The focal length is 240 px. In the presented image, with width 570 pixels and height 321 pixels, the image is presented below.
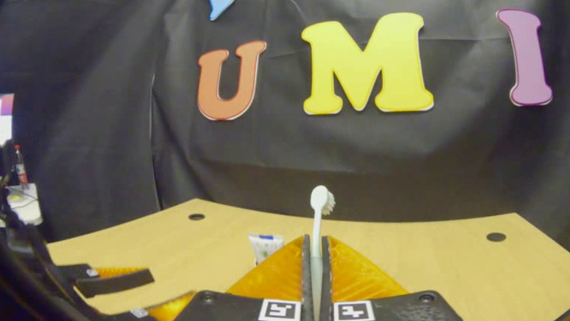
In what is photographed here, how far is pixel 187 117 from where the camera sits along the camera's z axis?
928mm

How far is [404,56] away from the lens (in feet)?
1.653

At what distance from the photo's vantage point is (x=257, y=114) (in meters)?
0.768

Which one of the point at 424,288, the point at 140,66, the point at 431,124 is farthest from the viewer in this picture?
the point at 140,66

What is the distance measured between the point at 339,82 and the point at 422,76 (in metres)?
0.231

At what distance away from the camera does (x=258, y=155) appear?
780 millimetres

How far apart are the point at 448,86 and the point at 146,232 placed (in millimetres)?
918

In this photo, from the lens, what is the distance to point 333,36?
0.598 metres

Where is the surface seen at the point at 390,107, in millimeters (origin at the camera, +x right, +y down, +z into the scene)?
(269, -151, 552)

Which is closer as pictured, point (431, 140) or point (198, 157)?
point (431, 140)

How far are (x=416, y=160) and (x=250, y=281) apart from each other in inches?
22.33

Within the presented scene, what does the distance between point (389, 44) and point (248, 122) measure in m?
0.521

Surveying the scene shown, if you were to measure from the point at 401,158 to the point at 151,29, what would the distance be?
1.269 metres

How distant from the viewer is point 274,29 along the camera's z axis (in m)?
0.704

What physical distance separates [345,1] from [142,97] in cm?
95.3

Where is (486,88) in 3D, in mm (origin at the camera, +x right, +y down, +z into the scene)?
(482, -184, 397)

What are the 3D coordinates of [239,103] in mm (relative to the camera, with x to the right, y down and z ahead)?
(-163, -219, 800)

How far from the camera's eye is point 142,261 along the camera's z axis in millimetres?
413

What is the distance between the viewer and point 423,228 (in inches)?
21.47

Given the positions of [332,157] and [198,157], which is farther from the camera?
[198,157]

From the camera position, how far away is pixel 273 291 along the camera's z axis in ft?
0.296

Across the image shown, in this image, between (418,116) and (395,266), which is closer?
(395,266)

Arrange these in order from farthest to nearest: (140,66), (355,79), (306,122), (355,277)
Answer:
(140,66) → (306,122) → (355,79) → (355,277)
